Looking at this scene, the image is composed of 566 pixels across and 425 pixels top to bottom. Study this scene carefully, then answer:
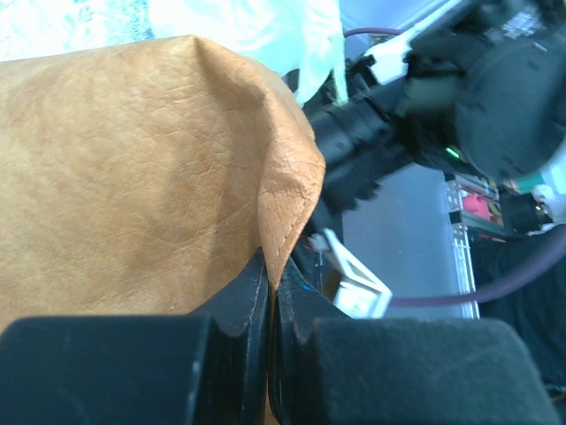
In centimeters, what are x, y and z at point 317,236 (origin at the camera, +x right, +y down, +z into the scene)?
(2.4, 1.2, 19.9)

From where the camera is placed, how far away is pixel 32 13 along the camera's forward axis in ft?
1.118

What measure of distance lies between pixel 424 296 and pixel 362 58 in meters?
0.466

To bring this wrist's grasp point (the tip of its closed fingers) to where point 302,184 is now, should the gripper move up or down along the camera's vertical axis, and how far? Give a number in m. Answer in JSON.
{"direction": "up", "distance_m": 0.028}

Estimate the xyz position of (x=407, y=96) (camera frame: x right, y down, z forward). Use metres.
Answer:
(0.071, -0.064, 0.187)

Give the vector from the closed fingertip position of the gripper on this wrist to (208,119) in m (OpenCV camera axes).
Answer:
(-0.029, -0.061, 0.006)

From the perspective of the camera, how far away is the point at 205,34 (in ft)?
1.198

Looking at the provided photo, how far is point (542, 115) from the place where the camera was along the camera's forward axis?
0.143 metres

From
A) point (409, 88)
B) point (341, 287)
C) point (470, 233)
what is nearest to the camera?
point (409, 88)

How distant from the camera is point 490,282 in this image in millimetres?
903

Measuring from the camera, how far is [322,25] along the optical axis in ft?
1.161

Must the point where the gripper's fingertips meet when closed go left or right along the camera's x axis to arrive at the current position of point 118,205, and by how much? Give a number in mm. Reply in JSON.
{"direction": "left", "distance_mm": 70}

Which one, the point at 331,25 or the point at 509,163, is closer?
the point at 509,163

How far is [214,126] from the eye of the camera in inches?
6.14

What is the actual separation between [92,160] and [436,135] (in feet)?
0.531

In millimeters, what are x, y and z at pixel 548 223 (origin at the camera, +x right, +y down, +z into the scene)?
(729, 21, 915)

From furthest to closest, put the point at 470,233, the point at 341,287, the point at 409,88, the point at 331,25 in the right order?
the point at 470,233, the point at 331,25, the point at 341,287, the point at 409,88

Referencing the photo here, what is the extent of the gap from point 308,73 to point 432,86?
0.227m

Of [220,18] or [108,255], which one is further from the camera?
[220,18]

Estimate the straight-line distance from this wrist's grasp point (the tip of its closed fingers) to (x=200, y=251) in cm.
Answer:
3.4

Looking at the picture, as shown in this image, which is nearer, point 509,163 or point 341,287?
point 509,163

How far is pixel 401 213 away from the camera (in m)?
0.685

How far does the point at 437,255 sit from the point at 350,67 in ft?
1.571

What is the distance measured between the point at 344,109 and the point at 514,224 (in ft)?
3.141

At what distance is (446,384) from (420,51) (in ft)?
0.751

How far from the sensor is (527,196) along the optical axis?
3.100 ft

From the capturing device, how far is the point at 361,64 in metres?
0.425
